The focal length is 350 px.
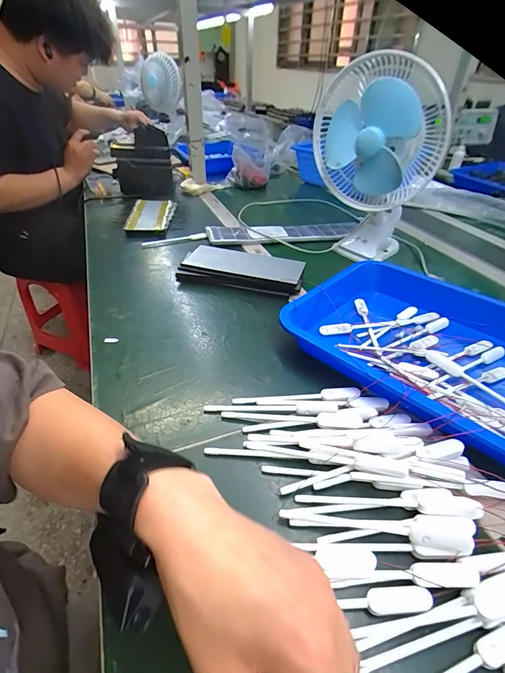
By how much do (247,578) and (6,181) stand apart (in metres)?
1.131

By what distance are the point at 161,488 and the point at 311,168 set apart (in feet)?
3.308

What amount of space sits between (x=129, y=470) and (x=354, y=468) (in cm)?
19.9

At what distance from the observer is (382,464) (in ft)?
1.008

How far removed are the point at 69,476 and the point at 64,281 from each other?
110.5cm

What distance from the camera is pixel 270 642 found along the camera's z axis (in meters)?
0.150

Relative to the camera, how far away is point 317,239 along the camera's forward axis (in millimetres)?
736

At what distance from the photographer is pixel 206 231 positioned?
725mm

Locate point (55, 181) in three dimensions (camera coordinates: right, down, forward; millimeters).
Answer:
(-574, -450, 1006)

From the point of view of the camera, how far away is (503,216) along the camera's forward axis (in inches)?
32.20

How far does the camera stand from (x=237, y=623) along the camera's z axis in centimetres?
15.6

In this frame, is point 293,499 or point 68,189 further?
point 68,189

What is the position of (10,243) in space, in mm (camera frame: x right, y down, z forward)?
(-777, -300, 1111)

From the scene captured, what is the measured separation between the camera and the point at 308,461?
1.068 feet

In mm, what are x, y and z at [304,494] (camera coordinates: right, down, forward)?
(46, 140, 306)

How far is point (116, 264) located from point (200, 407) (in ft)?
1.235

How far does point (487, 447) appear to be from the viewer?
12.35 inches

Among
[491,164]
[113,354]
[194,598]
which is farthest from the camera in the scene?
[491,164]

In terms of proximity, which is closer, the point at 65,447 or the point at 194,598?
the point at 194,598

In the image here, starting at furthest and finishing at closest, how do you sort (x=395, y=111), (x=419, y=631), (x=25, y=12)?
1. (x=25, y=12)
2. (x=395, y=111)
3. (x=419, y=631)

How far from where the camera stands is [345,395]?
39.1 cm

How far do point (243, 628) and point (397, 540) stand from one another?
17.2 cm

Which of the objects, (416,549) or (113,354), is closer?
(416,549)
